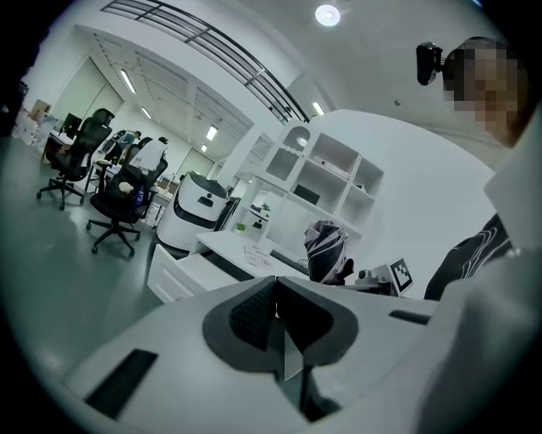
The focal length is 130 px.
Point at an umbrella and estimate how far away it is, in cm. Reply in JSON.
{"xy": [328, 248], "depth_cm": 20.7}
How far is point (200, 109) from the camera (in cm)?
246.4
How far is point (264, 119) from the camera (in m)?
2.074
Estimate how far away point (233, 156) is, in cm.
205.3
